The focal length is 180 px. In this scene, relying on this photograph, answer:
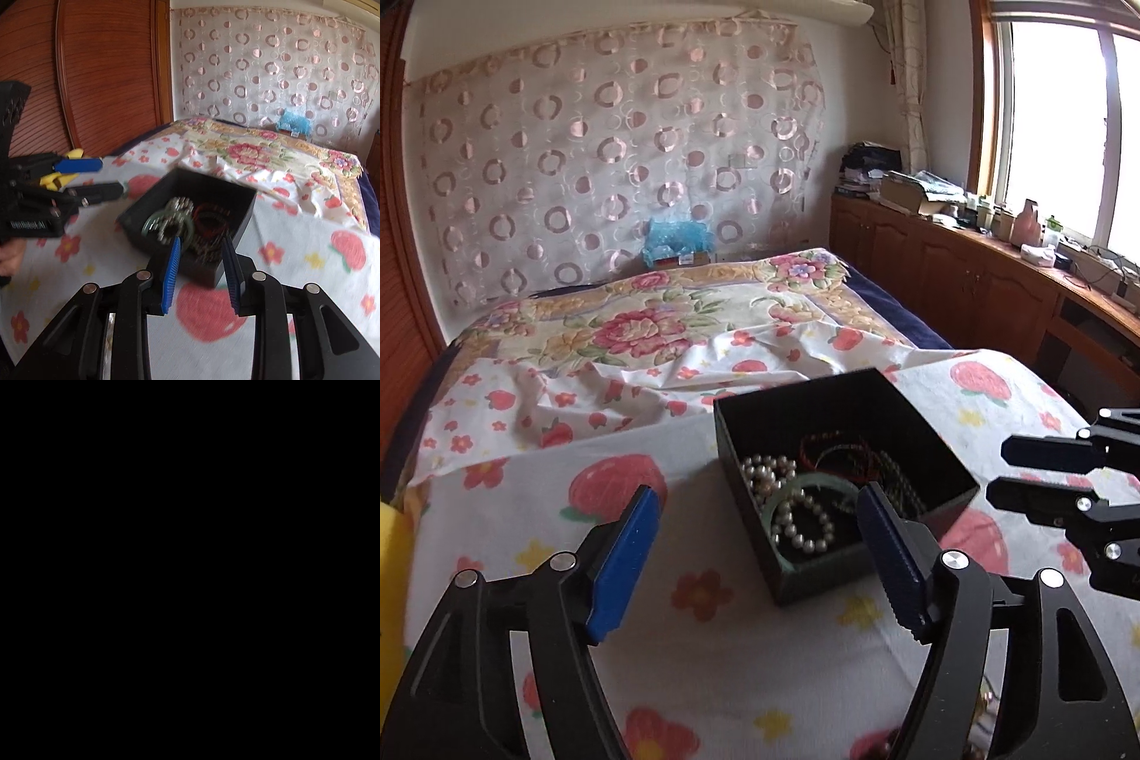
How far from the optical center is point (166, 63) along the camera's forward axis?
1.809 metres

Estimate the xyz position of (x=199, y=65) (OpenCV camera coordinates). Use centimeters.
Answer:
(8.7, -147.1, 175.3)

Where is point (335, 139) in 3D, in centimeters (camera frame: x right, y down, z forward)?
(153.3, -56.0, 140.6)

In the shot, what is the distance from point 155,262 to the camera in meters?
0.091

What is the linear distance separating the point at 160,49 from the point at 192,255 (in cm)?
228.3

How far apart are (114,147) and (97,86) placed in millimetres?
404

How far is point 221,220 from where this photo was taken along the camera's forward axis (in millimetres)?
245

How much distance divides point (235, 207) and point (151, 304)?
203mm

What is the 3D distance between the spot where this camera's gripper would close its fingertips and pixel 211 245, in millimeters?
90

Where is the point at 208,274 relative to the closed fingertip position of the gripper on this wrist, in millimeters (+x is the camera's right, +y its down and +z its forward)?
(7, 38, 28)

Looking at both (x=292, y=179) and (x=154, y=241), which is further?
(x=292, y=179)

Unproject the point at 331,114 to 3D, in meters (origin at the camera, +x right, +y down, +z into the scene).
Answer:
(1.443, -0.816, 1.309)

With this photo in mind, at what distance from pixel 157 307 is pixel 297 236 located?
0.234m

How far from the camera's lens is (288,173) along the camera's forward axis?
0.817m

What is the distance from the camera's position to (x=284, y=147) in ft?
3.484

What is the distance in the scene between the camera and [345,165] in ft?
2.787

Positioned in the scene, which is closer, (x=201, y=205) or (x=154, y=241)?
(x=154, y=241)

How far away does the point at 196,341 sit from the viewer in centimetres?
13.2

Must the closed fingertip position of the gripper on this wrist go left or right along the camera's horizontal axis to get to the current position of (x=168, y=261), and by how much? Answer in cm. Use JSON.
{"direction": "left", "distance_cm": 2.1}

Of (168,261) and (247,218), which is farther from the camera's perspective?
(247,218)

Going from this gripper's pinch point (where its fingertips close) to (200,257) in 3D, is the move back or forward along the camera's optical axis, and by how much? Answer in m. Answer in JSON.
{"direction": "forward", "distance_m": 0.076}

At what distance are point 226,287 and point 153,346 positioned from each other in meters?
0.107

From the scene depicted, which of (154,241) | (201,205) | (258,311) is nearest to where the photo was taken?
(258,311)

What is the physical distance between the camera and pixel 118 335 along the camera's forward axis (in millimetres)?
41

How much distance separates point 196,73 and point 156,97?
98.9 centimetres

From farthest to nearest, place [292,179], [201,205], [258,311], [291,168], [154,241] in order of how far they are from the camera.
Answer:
[291,168], [292,179], [201,205], [154,241], [258,311]

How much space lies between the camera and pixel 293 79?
1.367 m
